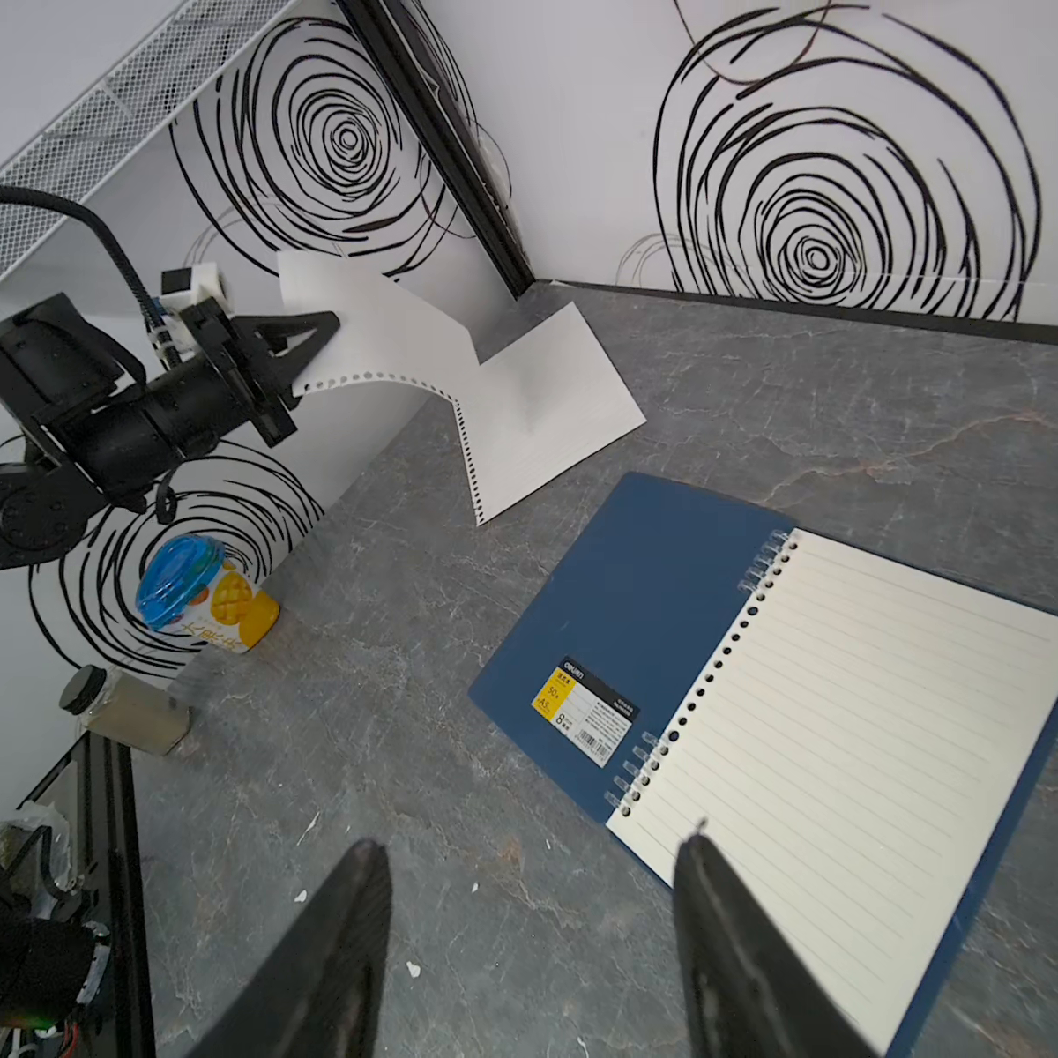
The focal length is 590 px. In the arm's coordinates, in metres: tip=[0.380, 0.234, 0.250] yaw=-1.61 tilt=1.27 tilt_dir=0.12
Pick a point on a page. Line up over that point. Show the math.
Page: pixel (862, 714)
Spot straight below the gripper: (793, 1040)
Offset right in the picture ≈ 0.068 m
Offset up in the picture ≈ 0.118 m
Picture right, in the arm's axes = (cos(yaw), sin(yaw)) = (cos(-1.61), sin(-1.61)) = (-0.039, -0.999)
Picture up, in the arm's axes = (-sin(yaw), cos(yaw)) = (0.999, -0.039)
Move = offset right × picture right + offset up × picture up = 0.068 × (-0.039, -0.999) + 0.118 × (0.999, -0.039) = (0.115, -0.073) m
New position = tip + move = (0.380, 0.234) + (0.115, -0.073) = (0.495, 0.161) m
Length of the move = √(0.115² + (-0.073)²) = 0.136 m
Lined up before the move (within 0.02 m)? 0.136 ≥ 0.02, so no
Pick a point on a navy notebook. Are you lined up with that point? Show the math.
Navy notebook: pixel (751, 685)
Spot straight below the gripper: (793, 1040)
Offset right in the picture ≈ 0.019 m (measured parallel to the ground, though from here the point appears left of the landing spot)
Offset up in the picture ≈ 0.147 m
Picture right, in the arm's axes = (cos(yaw), sin(yaw)) = (cos(-1.61), sin(-1.61)) = (-0.039, -0.999)
Picture up, in the arm's axes = (-sin(yaw), cos(yaw)) = (0.999, -0.039)
Move = offset right × picture right + offset up × picture up = 0.019 × (-0.039, -0.999) + 0.147 × (0.999, -0.039) = (0.146, -0.025) m
New position = tip + move = (0.380, 0.234) + (0.146, -0.025) = (0.526, 0.209) m
Length of the move = √(0.146² + (-0.025)²) = 0.148 m
Lined up (within 0.02 m)? 0.148 ≥ 0.02, so no
